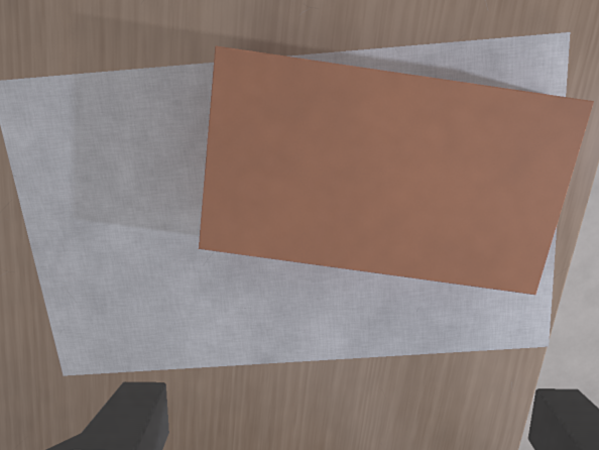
(1) So how far away from us is the box at pixel x=385, y=171 in this picture (millimetres)? Just the number.
Solution: 334
(2) distance from camera to the surface at x=440, y=106 (millimetres)? Just the number.
Solution: 321
(3) Find the distance between the surface at x=306, y=12 and the camera. (Unit: millimetres) Just the number.
Solution: 363
(4) I need to know: is the surface at x=2, y=414 over 600 mm from the camera? Return a boolean.
Solution: false
(5) Tell me the distance from the viewpoint to the surface at x=496, y=74. (Unit: millimetres) Just the number.
Solution: 372
(6) For this image, determine the depth of the surface at x=569, y=35. (Unit: millimetres) Just the number.
Solution: 363
(7) At what distance from the camera does the surface at x=192, y=86 appear (millimetres)? Just the number.
Solution: 380
(8) If you stretched a string from the surface at x=2, y=414 straight to the surface at x=569, y=35, how long would it be (millimetres)? Just the number.
Solution: 563
